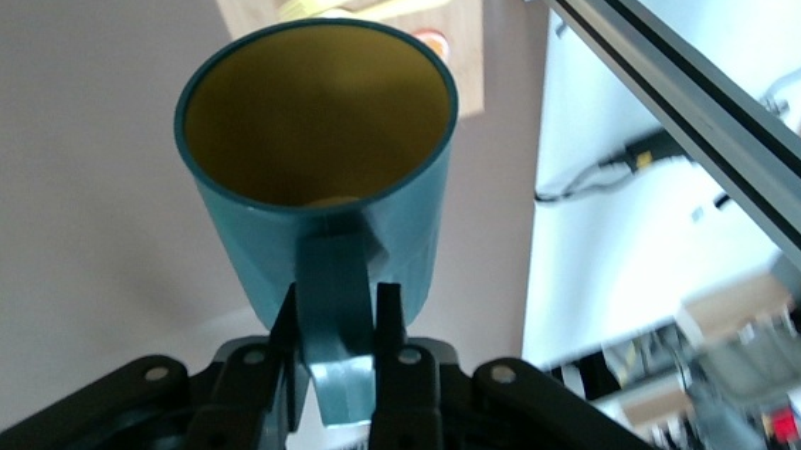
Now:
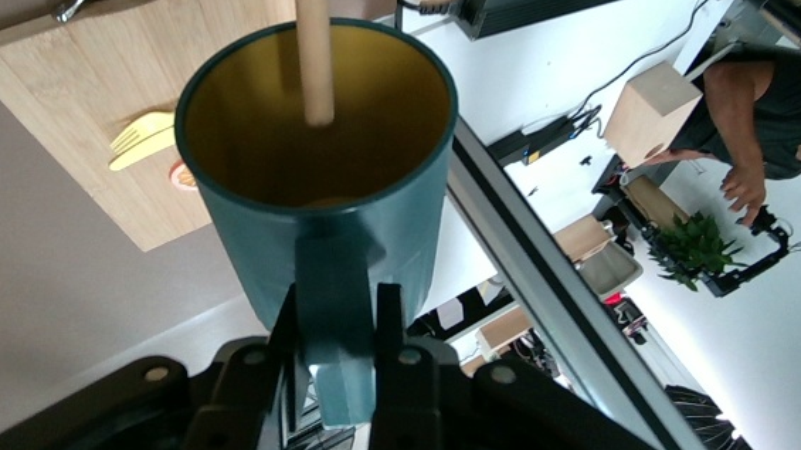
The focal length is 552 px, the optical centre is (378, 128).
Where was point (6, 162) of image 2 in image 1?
[185, 28]
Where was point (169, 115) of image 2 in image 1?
out of view
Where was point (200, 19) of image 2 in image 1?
out of view
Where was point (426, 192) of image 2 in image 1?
moved
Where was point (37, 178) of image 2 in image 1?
[208, 54]
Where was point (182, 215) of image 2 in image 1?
hidden
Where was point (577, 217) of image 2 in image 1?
[748, 268]
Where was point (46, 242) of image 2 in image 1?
hidden
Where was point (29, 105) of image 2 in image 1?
out of view
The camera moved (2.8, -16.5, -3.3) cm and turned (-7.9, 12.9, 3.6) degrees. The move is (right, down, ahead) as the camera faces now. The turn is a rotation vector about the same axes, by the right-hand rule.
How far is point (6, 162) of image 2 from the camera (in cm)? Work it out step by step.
In image 1: (185, 28)
Lens distortion: small
Corrected for the turn = (185, 28) rotated by (7.9, -12.9, -3.6) degrees = (10, -52)
Disparity in y = -52 - 162 = -214 px
Pixels from centre = -52 - 128 = -180 px
Depth = (focal length * move down - pixels from centre * move ahead) / disparity = (552 * (-16.5) - (-180) * (-3.3)) / (-214) = (-9108 - 594) / (-214) = -9702 / (-214) = 45.3 cm
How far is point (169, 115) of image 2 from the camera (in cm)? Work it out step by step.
In image 1: out of view, so can't triangulate
Depth by eye ~ 47.1 cm
